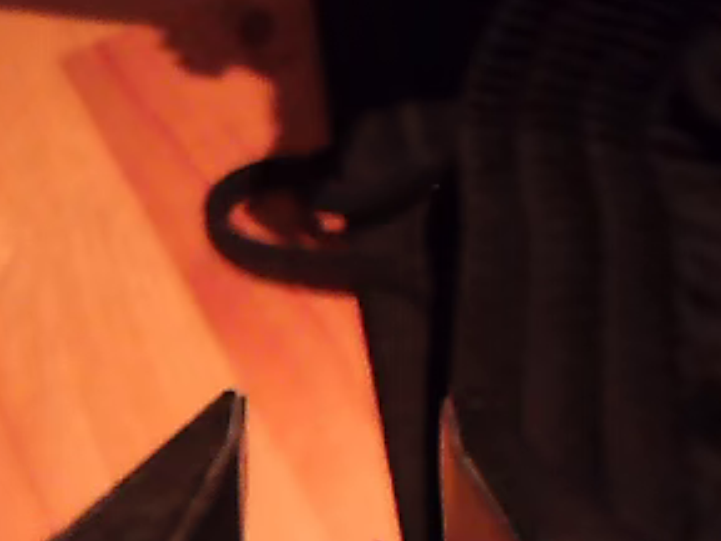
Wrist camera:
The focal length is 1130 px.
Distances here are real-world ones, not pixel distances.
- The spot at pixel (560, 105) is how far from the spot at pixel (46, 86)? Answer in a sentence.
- I'd say 151 millimetres.
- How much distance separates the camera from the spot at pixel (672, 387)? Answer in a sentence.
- The depth is 253 millimetres.
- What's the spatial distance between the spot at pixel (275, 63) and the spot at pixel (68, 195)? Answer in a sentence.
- It's about 72 millimetres.
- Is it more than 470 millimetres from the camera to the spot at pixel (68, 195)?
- no
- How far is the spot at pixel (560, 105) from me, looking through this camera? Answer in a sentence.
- It's about 287 millimetres away.
